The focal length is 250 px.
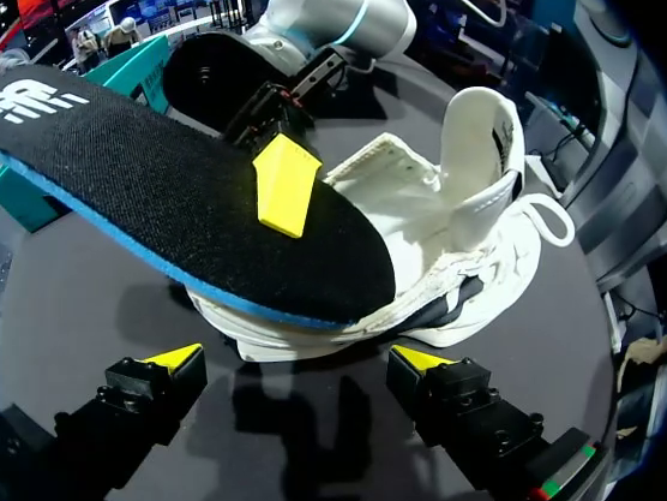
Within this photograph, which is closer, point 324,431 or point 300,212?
point 300,212

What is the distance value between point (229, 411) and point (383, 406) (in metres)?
0.115

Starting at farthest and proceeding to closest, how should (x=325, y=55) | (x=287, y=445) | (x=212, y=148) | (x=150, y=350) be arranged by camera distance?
(x=150, y=350)
(x=287, y=445)
(x=325, y=55)
(x=212, y=148)

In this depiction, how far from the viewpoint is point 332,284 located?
110mm

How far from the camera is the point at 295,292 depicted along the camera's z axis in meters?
0.093

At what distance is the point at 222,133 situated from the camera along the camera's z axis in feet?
0.517

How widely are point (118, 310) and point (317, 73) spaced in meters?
0.262

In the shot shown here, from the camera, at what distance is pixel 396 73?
1.481 feet

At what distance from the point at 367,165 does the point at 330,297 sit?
0.239ft

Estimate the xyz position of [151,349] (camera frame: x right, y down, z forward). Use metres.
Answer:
(-0.153, 0.084, 0.163)

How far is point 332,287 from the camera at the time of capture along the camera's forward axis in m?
0.109

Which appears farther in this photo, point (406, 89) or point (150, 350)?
point (406, 89)

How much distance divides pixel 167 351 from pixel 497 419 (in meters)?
0.221

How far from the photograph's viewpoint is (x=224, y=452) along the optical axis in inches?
5.19

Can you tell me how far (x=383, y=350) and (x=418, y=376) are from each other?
0.106 m

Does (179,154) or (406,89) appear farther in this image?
(406,89)

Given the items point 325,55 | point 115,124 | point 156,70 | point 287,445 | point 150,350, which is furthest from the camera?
point 156,70

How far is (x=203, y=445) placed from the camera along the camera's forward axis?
0.432 ft

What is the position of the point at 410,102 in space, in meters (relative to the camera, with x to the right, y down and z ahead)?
(0.141, -0.258, 0.378)

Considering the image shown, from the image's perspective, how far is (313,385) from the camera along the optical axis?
167mm

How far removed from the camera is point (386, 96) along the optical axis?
0.379 meters

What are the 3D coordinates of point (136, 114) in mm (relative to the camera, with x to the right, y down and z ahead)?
(-70, -51, 61)

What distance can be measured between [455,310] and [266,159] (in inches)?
5.46
